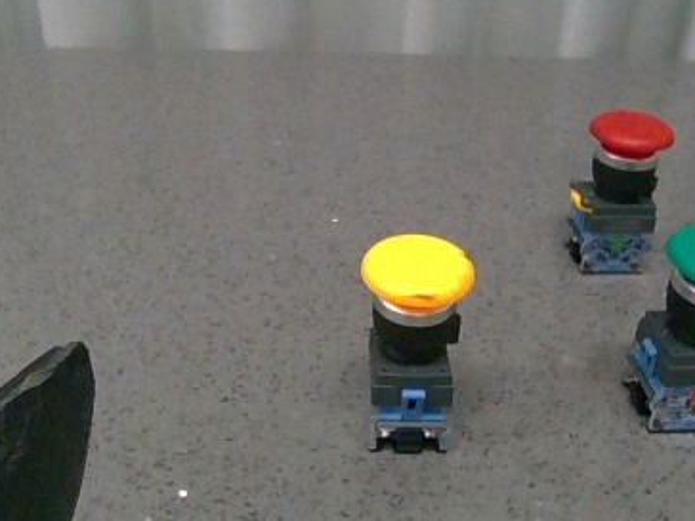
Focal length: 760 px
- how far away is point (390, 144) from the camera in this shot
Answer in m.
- 0.519 meters, roughly.
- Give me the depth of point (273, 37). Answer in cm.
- The camera is 66.7 centimeters from point (273, 37).
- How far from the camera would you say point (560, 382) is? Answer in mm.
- 327 millimeters.
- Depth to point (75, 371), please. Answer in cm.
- It's about 9.2 centimeters away.
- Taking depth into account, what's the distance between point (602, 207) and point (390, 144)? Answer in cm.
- I'd say 18.2 centimeters.
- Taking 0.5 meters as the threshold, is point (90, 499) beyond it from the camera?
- No
